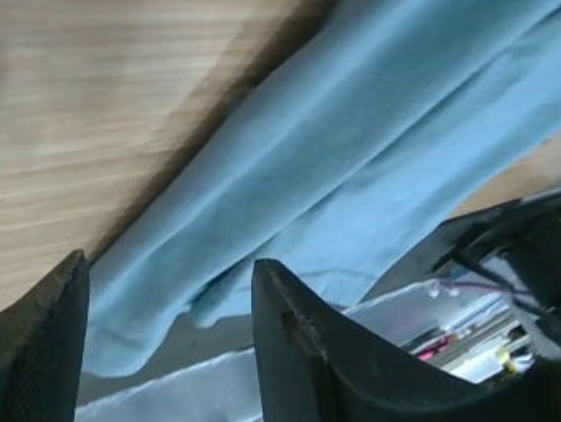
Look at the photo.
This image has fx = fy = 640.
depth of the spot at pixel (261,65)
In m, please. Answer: 0.172 metres
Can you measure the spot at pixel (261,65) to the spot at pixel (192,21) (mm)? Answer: 34 millimetres
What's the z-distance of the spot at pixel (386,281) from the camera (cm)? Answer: 48.6 centimetres
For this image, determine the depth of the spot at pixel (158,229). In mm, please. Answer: 206 millimetres
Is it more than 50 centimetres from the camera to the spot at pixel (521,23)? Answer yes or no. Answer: no
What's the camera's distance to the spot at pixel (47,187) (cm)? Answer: 16.8 centimetres
